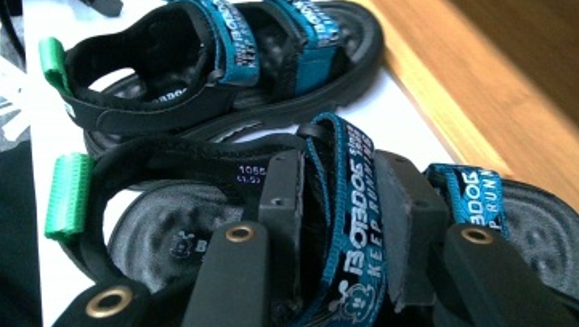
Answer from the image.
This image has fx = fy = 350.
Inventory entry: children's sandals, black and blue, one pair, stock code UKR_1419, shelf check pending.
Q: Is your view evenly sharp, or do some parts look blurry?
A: The image is somewhat soft and grainy, though the large lettering on the nearer strap is still readable.
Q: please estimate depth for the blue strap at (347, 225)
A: Roughly 3.4 inches.
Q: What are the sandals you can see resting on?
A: The sandals are on a white surface.
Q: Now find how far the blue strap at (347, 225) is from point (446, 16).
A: Roughly 8.8 inches.
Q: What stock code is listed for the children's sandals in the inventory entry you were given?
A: UKR_1419
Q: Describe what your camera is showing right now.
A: A pair of black sandals with blue lettered straps and green heel loops sits on a white surface beside some wood, with the dark gripper's jaws around a strap of the nearer sandal.
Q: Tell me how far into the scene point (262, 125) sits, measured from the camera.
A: Roughly 8.3 inches.
